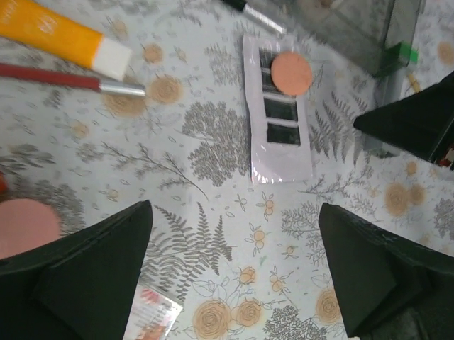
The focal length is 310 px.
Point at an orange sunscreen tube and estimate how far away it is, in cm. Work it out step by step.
Pixel: (15, 19)
Edges: (50, 53), (64, 17)
Apparent size = √((64 − 50)² + (53 − 17)²) = 39 px
Real size ≈ 3.3 cm
Depth = focal length × real size / apparent size = 310 × 3.3 / 39 = 26.2 cm
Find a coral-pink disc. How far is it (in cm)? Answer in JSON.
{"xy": [18, 227], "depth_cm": 23.9}
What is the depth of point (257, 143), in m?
0.340
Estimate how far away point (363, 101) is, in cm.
41.0
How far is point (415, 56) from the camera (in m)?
0.411
